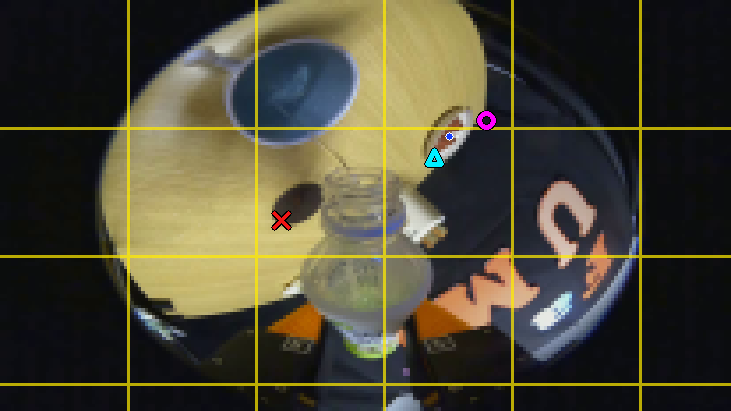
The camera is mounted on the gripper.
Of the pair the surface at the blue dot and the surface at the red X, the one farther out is the surface at the blue dot.
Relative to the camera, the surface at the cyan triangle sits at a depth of 18.5 in.
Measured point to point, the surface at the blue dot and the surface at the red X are 17.0 in apart.
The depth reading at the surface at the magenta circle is 21.3 in.
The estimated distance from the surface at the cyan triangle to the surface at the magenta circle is 14.7 in.
